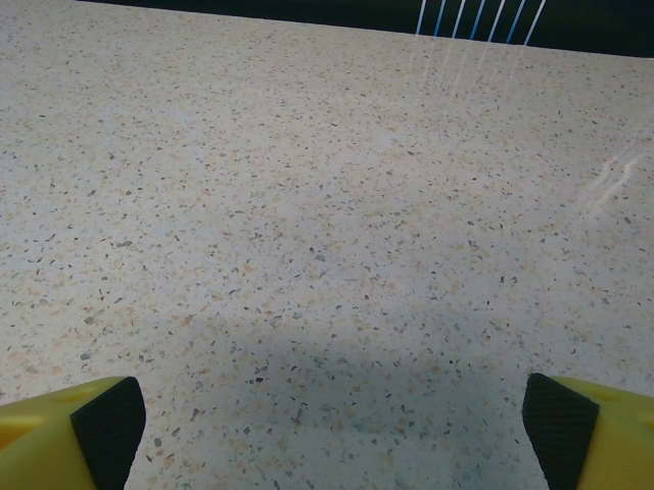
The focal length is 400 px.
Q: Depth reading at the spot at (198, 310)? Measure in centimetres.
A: 18.5
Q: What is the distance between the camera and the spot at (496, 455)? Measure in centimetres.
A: 15.3
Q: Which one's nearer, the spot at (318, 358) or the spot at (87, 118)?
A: spot at (318, 358)
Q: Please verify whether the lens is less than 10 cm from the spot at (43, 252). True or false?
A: false
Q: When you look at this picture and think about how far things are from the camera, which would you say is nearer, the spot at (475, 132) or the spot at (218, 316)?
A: spot at (218, 316)
